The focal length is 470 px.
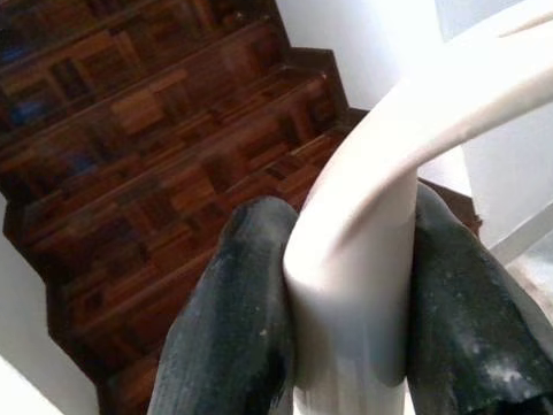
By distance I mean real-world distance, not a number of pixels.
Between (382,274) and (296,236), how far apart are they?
0.51 inches

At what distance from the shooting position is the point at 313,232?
0.205 ft

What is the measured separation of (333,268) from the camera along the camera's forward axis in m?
0.062

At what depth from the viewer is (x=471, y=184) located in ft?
2.995

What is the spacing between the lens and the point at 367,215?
0.193ft

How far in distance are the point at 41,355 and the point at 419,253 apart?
0.900 meters

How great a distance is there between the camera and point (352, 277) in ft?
0.205

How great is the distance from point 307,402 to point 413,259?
31mm

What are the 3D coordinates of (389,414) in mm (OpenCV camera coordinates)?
(20, 36, 79)

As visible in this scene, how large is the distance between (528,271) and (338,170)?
1.114m

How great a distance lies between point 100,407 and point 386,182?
3.247 feet

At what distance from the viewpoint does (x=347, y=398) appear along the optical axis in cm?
7.6

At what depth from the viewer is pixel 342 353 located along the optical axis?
70 mm

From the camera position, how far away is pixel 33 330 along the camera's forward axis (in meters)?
0.839

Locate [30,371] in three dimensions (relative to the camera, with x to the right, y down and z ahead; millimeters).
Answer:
(-400, 268, 755)

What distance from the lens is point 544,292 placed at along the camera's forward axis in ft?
3.140

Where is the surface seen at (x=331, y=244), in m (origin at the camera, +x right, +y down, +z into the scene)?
(0.007, 0.005, 0.061)

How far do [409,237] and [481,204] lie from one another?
964mm
